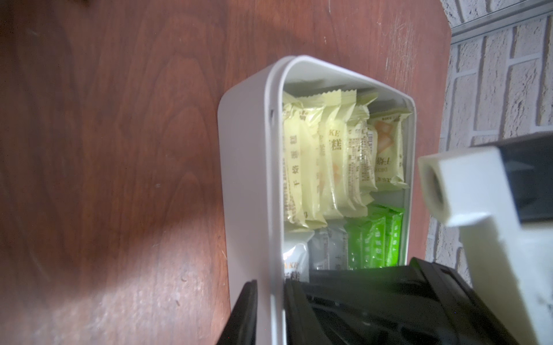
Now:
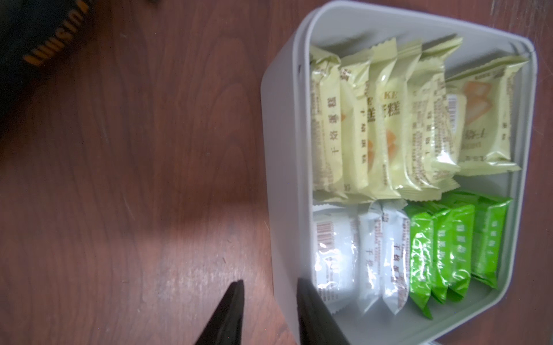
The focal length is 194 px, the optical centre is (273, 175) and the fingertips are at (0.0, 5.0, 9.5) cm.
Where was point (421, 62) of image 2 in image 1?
[355, 108]
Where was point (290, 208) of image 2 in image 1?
[262, 243]
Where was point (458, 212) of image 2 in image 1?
[376, 222]
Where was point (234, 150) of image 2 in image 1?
[189, 179]
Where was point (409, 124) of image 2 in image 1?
[346, 157]
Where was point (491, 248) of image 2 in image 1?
[394, 246]
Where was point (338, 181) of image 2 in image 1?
[299, 211]
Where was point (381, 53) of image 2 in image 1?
[330, 100]
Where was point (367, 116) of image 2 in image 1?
[319, 152]
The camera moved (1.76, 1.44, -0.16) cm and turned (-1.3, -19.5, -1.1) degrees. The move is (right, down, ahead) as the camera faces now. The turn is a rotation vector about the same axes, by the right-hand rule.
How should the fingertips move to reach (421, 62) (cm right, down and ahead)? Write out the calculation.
Same point in image 1: (355, 108)
Lens distortion: small
Without the rotation = (355, 108) rotated by (1.3, 19.5, 1.1) degrees = (454, 88)
Parallax in x = 454 - 421 = 33 px
Pixels from centre = 454 - 273 = 181 px
Depth = (focal length × move right - pixels from centre × move ahead) / parallax = (194 × 1.76 - 181 × (-0.16)) / 33 = (341.44 - (-28.96)) / 33 = 370.4 / 33 = 11.2 cm
Right of the camera ≈ 8.6 cm
Down from the camera ≈ -6.2 cm
Offset = (right, down, depth) - fingertips = (8.6, -6.2, 11.2) - (0.0, 5.0, 9.5) = (8.6, -11.2, 1.7) cm
Between the fingers? no
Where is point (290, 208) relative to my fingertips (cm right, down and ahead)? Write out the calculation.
Same point in image 1: (262, 243)
Lens distortion: small
Without the rotation = (262, 243) rotated by (1.3, 19.5, 1.1) degrees = (328, 241)
Parallax in x = 328 - 290 = 38 px
Pixels from centre = 328 - 273 = 55 px
Depth = (focal length × move right - pixels from centre × move ahead) / parallax = (194 × 1.76 - 55 × (-0.16)) / 38 = (341.44 - (-8.8)) / 38 = 350.24 / 38 = 9.2 cm
Right of the camera = (x - centre x) × depth / focal length = (290 - 273) × 9.2 / 194 = 0.8 cm
Down from the camera = (y - centre y) × depth / focal length = (208 - 175) × 9.2 / 194 = 1.6 cm
Offset = (right, down, depth) - fingertips = (0.8, 1.6, 9.2) - (0.0, 5.0, 9.5) = (0.8, -3.4, -0.3) cm
Between the fingers? no
